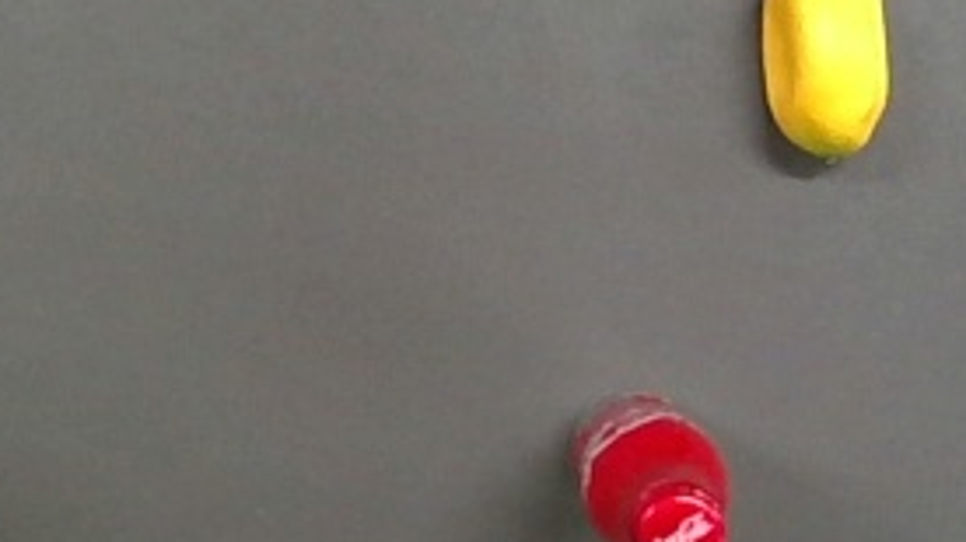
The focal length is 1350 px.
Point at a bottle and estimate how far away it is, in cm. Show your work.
Location: (652, 470)
Endpoints: (604, 537), (706, 436)
Span in the image = sqrt((706 - 604)^2 + (537 - 436)^2) = 144 px
Physical span ≈ 5.1 cm
Depth = focal length * physical span / span in the image = 1350 * 5.1 / 144 = 47.8 cm
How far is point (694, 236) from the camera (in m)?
0.58
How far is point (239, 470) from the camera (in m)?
0.59
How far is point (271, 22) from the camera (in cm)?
56.4
